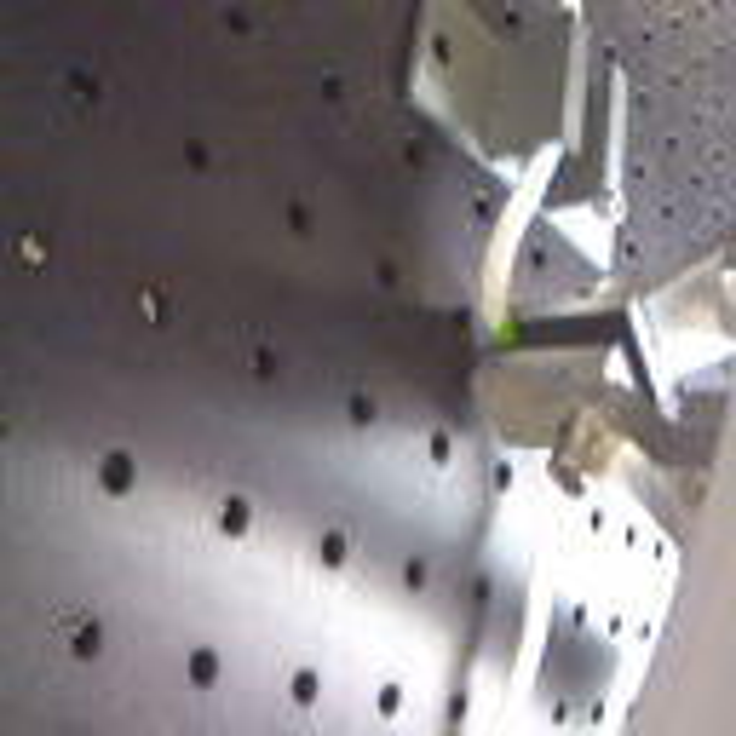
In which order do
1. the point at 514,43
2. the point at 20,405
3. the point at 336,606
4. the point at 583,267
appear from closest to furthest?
the point at 20,405 < the point at 336,606 < the point at 514,43 < the point at 583,267

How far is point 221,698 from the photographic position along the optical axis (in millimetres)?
115

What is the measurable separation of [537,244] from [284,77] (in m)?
0.084

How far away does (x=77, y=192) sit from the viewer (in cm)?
9.9

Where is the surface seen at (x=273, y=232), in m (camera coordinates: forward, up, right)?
(0.122, 0.022, -0.021)

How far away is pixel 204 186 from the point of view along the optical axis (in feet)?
0.372

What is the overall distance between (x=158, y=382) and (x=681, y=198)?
0.213 m

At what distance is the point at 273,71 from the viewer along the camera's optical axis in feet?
0.399

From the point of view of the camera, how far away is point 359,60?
0.440 feet

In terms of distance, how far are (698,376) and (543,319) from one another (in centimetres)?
14.8

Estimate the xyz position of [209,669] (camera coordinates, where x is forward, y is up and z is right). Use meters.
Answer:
(0.117, -0.047, -0.034)

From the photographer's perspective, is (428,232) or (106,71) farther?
(428,232)

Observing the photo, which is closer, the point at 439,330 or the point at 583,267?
the point at 439,330

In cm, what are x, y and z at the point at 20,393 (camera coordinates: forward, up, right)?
(9.3, -0.3, -6.1)

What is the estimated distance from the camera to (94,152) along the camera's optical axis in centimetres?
10.1

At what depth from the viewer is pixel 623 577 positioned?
7.84 inches

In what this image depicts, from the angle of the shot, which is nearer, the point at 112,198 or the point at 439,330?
the point at 112,198

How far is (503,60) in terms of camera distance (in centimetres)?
15.5

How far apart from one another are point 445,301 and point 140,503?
0.265ft

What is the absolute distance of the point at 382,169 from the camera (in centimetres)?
13.8

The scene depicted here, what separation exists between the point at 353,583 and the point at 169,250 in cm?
6.7

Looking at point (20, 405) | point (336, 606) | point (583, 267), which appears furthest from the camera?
point (583, 267)

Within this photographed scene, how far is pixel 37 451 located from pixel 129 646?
0.107ft
